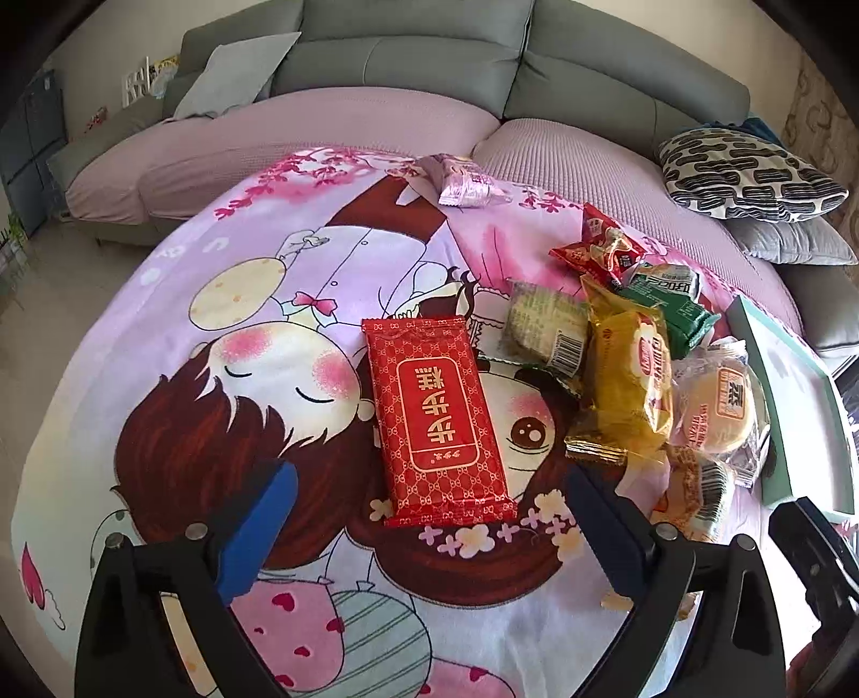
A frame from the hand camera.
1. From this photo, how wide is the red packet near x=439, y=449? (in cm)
5.3 cm
